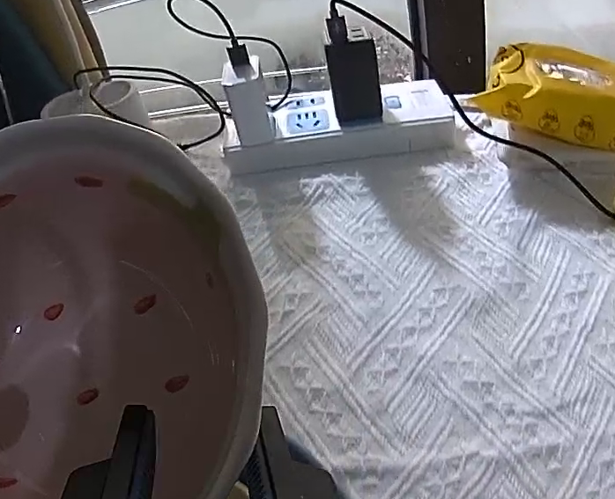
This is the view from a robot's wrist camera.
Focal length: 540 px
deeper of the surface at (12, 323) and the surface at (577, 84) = the surface at (577, 84)
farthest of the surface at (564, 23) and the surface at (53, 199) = the surface at (564, 23)
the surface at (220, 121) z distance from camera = 0.477m
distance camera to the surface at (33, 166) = 0.131m
